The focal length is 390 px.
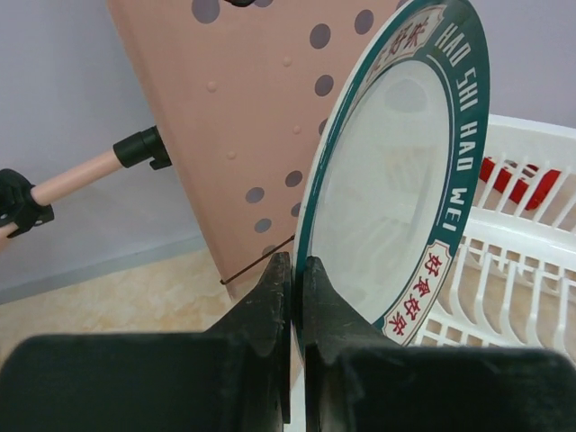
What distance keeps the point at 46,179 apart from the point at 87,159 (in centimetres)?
4.5

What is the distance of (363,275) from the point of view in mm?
215

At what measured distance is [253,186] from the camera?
37.5 cm

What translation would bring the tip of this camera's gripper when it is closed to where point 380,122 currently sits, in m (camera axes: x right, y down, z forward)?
(0.040, -0.063, 0.034)

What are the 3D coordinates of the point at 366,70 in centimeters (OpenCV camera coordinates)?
(2.6, -4.7, 12.6)

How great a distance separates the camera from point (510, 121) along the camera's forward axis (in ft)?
1.236

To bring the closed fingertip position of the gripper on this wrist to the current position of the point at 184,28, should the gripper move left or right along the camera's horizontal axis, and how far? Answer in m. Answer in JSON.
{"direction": "left", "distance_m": 0.073}

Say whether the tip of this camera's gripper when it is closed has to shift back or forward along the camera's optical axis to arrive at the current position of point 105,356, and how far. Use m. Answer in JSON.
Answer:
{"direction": "back", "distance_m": 0.117}

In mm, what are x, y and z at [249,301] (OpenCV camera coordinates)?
(-9, 21, 97)

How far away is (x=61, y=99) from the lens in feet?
1.045

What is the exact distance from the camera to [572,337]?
1.216 feet

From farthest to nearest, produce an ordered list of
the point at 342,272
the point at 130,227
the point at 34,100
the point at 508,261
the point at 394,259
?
the point at 130,227 → the point at 508,261 → the point at 34,100 → the point at 394,259 → the point at 342,272

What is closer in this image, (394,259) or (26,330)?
(394,259)

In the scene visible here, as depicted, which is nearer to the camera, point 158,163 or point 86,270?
point 158,163

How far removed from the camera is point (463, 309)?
0.399 metres

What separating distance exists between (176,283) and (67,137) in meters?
0.201

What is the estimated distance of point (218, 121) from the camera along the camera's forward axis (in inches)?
12.53

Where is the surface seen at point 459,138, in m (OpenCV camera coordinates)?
(0.101, -0.046, 0.226)

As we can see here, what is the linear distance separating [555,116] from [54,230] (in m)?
0.663

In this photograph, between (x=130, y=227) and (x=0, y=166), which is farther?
(x=130, y=227)

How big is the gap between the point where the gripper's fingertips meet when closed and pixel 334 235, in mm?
40

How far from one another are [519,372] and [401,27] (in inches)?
5.70

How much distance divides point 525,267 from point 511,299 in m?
0.043

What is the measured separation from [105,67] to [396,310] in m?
0.284

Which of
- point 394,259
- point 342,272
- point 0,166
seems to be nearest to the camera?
point 342,272

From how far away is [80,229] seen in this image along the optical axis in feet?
1.463

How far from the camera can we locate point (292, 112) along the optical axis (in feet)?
1.132
